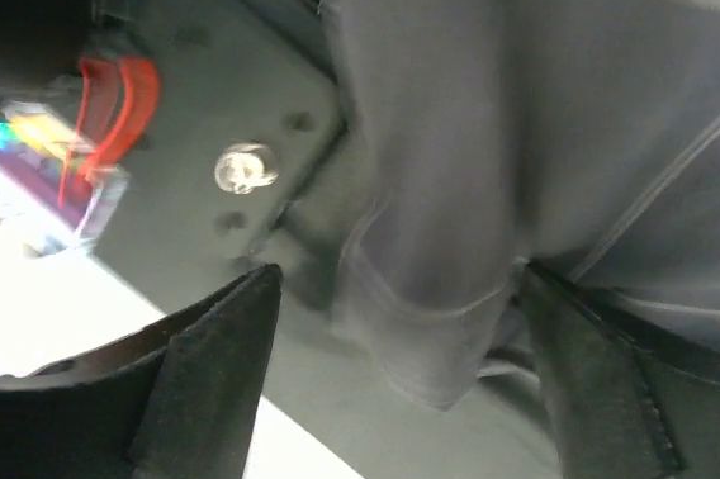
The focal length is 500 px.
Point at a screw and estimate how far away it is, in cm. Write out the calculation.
Pixel: (242, 170)
Opposite edges: (214, 168), (278, 168)
Size in pixels = 278 − 214 = 64 px
Real size ≈ 2.0 cm
Distance from the camera = focal length × real size ÷ size in pixels = 500 × 2.0 ÷ 64 = 15.6 cm
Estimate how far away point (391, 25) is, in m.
0.14
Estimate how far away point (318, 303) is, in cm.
16.3
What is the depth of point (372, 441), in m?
0.17
